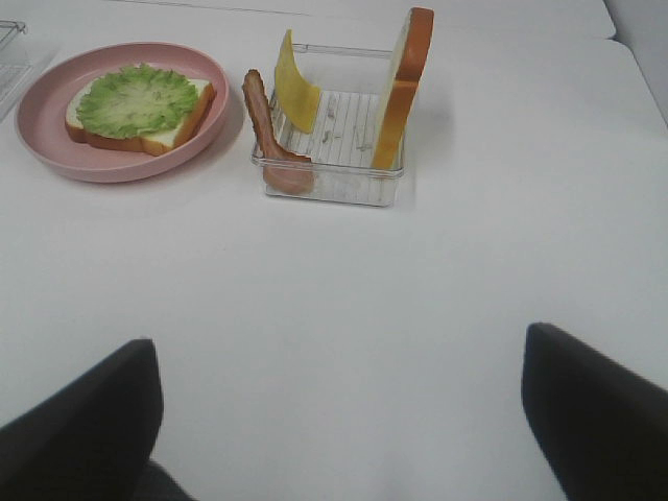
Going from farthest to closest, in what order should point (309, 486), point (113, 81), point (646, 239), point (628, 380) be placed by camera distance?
point (113, 81)
point (646, 239)
point (309, 486)
point (628, 380)

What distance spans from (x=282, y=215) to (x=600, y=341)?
27.5cm

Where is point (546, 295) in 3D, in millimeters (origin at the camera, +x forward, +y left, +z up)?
(420, -169, -51)

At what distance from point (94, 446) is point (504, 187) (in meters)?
0.46

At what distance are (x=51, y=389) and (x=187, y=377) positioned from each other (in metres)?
0.09

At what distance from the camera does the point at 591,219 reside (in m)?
0.47

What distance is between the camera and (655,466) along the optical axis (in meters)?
0.08

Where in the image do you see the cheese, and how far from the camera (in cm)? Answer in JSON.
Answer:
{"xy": [294, 90], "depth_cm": 54.3}

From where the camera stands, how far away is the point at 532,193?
0.49 metres

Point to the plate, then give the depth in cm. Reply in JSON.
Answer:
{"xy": [125, 175], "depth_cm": 47.5}

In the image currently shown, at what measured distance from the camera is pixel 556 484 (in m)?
0.33

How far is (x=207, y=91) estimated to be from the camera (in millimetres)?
549

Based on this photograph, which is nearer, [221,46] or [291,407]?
[291,407]

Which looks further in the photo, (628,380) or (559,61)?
(559,61)

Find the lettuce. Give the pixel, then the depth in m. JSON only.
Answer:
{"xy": [136, 99], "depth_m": 0.527}

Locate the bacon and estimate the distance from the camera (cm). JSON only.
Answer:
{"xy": [267, 136], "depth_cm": 45.5}

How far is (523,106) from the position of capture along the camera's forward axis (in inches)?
22.64

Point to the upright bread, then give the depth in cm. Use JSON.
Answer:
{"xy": [402, 90], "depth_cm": 42.7}

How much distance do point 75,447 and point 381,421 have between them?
11.63 inches

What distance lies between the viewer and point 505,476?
33.3 cm

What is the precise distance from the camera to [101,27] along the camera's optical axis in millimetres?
665

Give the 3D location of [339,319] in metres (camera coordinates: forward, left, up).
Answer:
(0.403, -0.004, -0.068)
